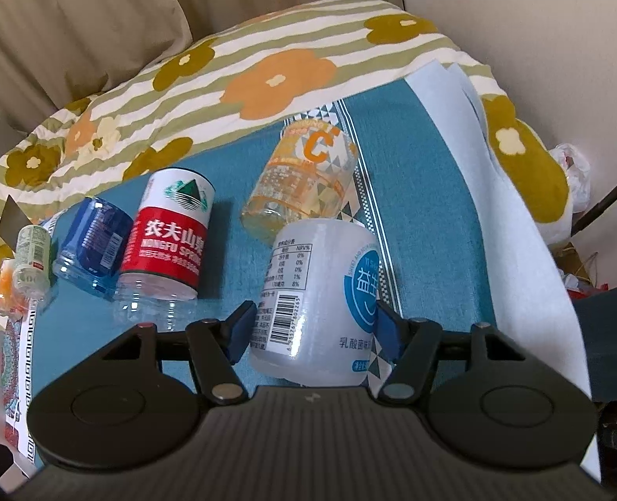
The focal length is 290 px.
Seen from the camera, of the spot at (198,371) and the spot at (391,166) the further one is the spot at (391,166).
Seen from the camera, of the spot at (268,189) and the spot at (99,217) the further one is the spot at (99,217).
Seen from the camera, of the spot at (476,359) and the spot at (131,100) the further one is the spot at (131,100).
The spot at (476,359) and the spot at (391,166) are 18.4 centimeters apart.
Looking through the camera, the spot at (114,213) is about 22.8 centimeters away.
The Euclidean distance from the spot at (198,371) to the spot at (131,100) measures 111.4 centimeters.
